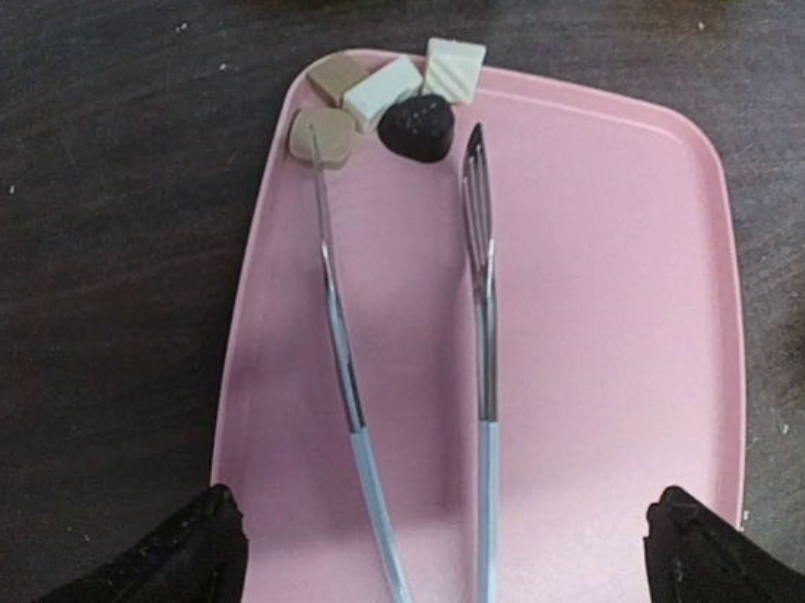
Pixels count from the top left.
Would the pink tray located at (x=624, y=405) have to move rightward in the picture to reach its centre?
no

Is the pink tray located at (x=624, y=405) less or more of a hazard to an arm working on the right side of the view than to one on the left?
more

